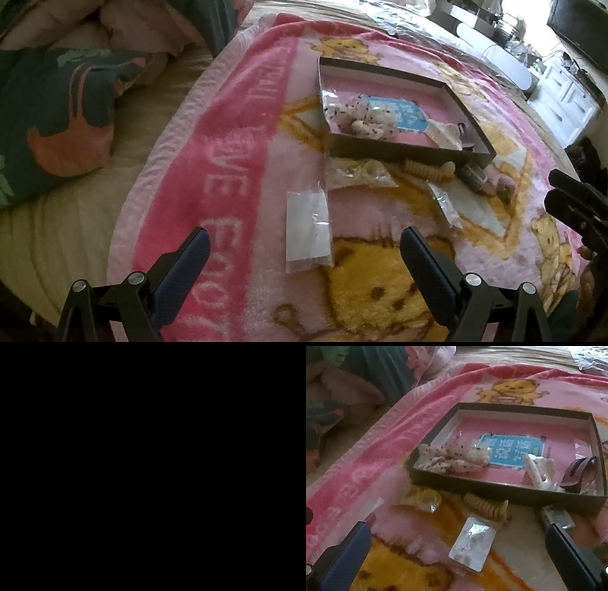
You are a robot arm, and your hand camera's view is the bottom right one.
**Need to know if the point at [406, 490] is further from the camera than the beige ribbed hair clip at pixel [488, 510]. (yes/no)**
Yes

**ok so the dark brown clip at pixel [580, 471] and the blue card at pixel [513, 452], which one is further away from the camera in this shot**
The blue card

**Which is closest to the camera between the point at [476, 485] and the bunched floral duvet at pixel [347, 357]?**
The point at [476, 485]

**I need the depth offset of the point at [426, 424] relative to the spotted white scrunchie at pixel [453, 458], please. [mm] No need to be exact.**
148 mm

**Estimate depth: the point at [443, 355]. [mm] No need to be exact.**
792 mm

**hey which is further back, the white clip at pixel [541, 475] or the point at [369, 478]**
The point at [369, 478]

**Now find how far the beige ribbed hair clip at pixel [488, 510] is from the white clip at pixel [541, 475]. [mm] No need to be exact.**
88 mm

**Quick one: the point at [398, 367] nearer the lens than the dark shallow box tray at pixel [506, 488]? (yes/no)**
No

